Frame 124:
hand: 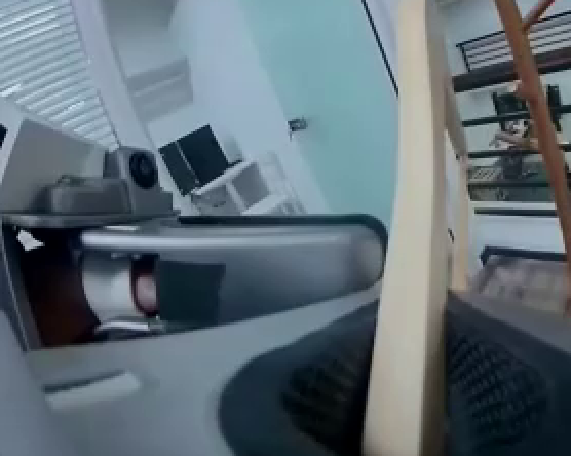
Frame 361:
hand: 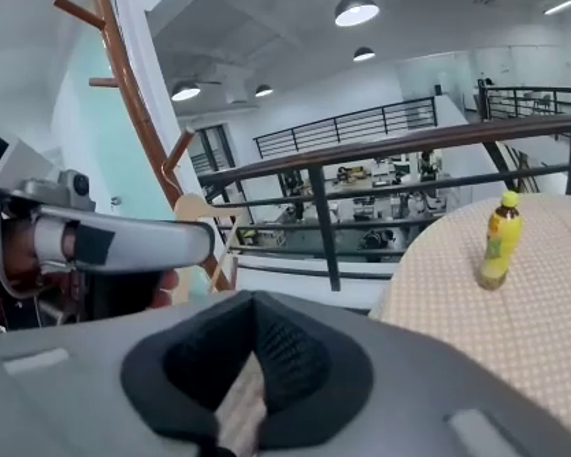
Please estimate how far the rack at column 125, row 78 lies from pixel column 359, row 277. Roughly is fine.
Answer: 1.4 metres
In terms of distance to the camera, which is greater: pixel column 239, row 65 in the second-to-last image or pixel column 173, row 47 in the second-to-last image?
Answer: pixel column 173, row 47 in the second-to-last image
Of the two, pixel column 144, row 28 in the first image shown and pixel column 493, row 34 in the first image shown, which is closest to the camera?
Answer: pixel column 144, row 28 in the first image shown
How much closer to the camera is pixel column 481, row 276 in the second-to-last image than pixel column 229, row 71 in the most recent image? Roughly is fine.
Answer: 2.5 metres
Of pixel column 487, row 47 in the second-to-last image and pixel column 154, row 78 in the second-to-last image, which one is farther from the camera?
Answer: pixel column 487, row 47 in the second-to-last image
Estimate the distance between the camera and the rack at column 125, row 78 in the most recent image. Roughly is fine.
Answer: 0.2 metres
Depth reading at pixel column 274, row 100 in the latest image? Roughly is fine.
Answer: 5.8 metres
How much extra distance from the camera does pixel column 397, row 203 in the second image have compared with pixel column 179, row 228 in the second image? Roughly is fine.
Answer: 6.3 metres
